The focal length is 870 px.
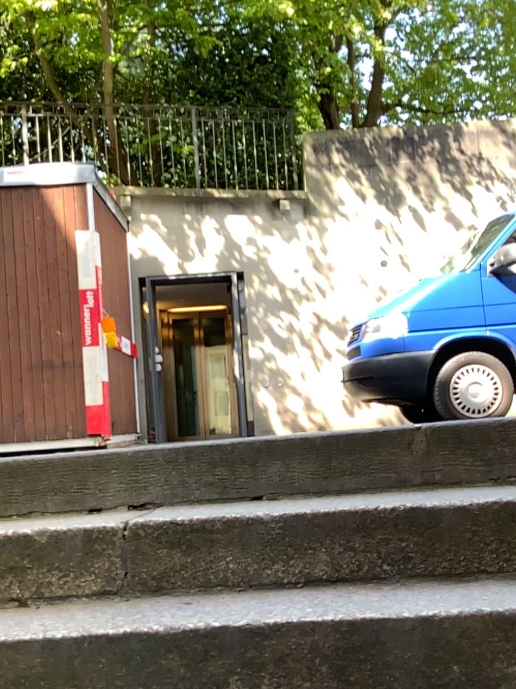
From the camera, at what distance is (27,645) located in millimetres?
1650

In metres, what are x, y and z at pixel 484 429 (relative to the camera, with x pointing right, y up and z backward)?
(0.58, -0.22, -2.19)

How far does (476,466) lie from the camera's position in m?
2.15

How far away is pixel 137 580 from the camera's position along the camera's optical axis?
6.32ft

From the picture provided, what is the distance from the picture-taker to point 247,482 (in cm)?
224

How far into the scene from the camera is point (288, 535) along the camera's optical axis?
6.23 feet

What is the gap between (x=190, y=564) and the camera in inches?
75.5

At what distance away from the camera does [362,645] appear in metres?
1.56

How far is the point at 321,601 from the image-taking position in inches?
66.9

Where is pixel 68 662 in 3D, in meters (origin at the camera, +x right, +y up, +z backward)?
(-0.36, -0.60, -1.64)

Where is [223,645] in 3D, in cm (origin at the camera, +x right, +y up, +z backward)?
(-6, -56, -160)

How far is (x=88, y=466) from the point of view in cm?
232
